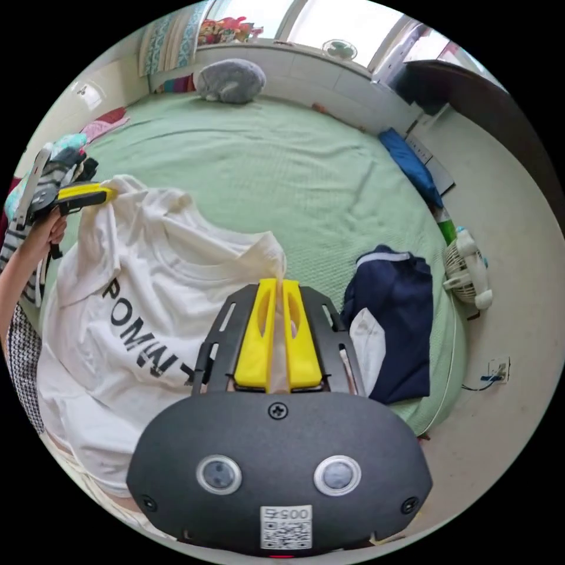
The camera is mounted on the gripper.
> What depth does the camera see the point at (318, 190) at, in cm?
30.7 centimetres, roughly.
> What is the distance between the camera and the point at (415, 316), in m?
Depth: 0.246 metres.
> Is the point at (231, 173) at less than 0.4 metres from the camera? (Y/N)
Y
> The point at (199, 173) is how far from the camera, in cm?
Somewhere near 25.9 centimetres.
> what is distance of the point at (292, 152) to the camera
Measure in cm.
Somewhere near 35.3 centimetres.
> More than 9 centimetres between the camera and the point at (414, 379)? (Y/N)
Y
